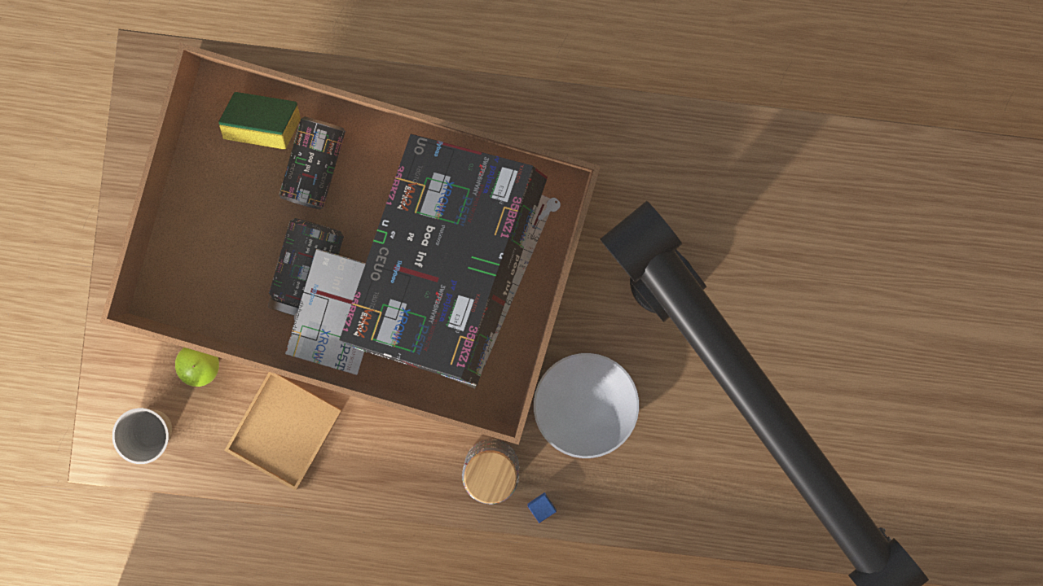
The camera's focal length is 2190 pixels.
The key at pixel (550, 207) to the tray at pixel (283, 430), how far? No need to be exact.

About 0.5 m

For a 0.04 m opening, is the sponge at pixel (259, 120) narrow enough? Reply YES or NO.

NO

how wide would u say the box at pixel (444, 258) is
No need to be exact.

About 0.2 m

distance from camera to the tray at pixel (283, 430)? No need to be exact.

About 3.2 m

Judging true size rather than image size, which is larger, the sponge at pixel (259, 120) or the box at pixel (444, 258)?

The box

